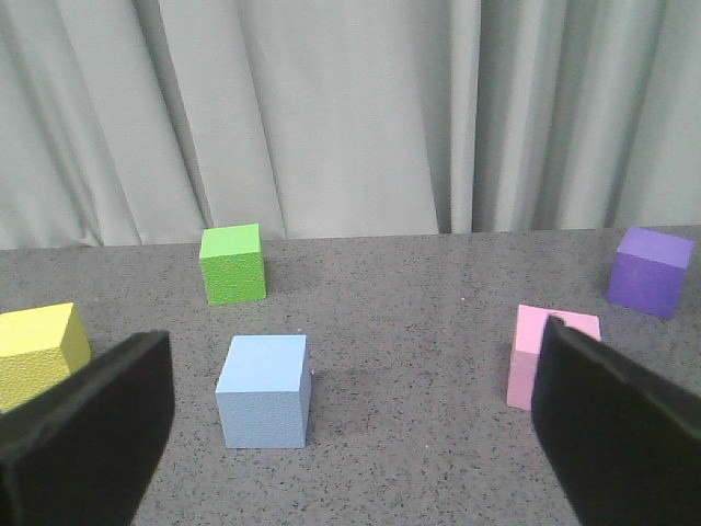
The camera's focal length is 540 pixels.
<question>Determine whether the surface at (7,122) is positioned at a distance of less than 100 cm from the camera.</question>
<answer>Yes</answer>
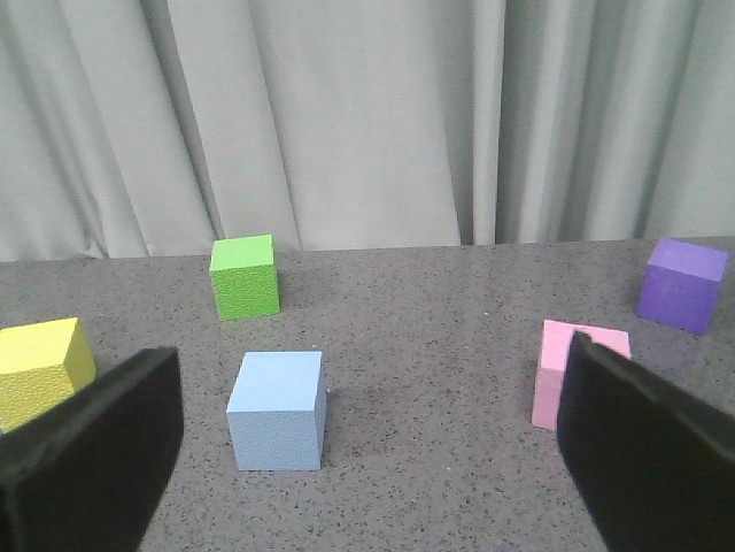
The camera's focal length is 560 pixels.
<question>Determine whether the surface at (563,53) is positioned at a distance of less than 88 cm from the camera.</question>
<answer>Yes</answer>
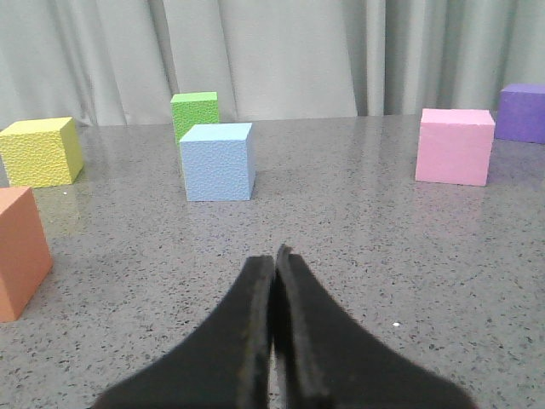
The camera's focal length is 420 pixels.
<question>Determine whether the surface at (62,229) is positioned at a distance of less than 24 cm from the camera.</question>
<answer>No</answer>
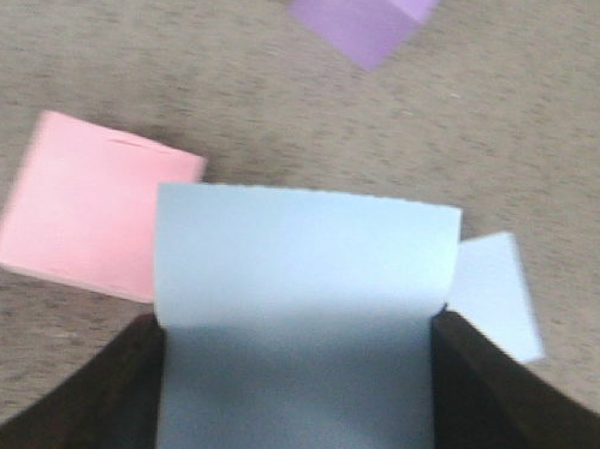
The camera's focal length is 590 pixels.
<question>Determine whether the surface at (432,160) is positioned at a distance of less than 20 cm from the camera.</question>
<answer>No</answer>
